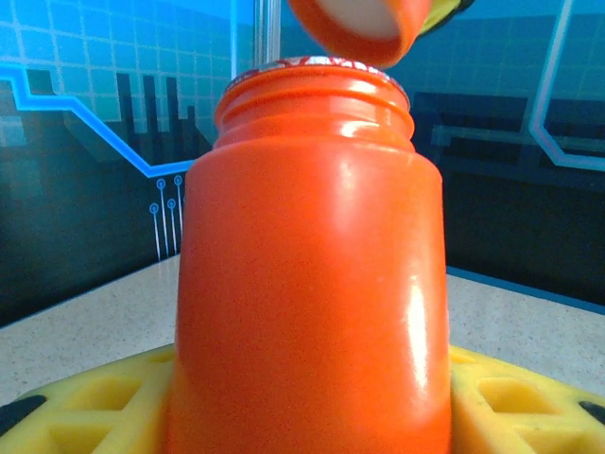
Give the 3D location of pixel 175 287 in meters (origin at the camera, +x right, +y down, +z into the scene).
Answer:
(-0.189, 0.090, 0.547)

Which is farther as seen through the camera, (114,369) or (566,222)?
(566,222)

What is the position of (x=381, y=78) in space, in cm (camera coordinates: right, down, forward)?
(1.4, -2.5, 6.3)

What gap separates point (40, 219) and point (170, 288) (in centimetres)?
18.9

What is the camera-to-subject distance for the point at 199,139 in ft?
2.210

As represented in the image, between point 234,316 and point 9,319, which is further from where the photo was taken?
point 9,319

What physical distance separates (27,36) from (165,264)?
13.96 inches

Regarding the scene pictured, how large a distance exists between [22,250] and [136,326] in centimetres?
17.7

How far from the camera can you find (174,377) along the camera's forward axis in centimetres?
6.2

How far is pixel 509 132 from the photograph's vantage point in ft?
1.898

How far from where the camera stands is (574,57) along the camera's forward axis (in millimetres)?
516

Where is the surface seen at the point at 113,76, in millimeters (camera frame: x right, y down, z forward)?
(-266, -212, 514)

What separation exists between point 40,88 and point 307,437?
1.772 ft

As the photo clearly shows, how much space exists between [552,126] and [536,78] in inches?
2.99

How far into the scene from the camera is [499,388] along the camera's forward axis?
0.215 ft

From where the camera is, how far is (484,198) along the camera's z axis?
62.1 centimetres

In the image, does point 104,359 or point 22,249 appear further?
point 22,249

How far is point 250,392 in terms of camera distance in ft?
0.166

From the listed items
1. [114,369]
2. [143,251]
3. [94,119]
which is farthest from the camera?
[143,251]

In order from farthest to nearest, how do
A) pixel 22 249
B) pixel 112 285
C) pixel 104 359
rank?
pixel 112 285 > pixel 22 249 > pixel 104 359

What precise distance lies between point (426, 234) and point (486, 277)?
65.7 centimetres

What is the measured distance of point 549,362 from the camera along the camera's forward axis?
42.2 centimetres

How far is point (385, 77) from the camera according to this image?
65mm
